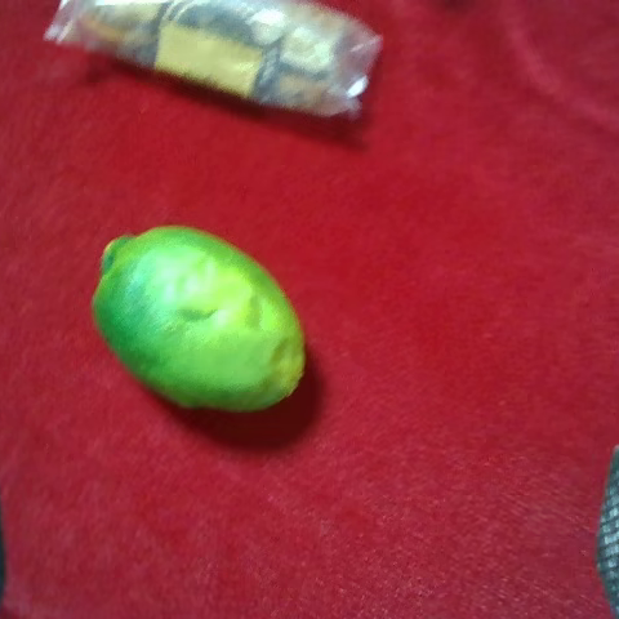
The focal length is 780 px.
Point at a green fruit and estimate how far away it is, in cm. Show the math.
Position in the image: (197, 320)
Endpoints: (102, 264), (298, 381)
Size in the image = sqrt((298 - 102)^2 + (381 - 264)^2) = 228 px
Physical size: about 8.9 cm
Depth = focal length * physical size / size in the image = 780 * 8.9 / 228 = 30.4 cm
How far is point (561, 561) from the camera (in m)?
0.331
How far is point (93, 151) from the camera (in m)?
0.352
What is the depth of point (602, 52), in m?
0.373
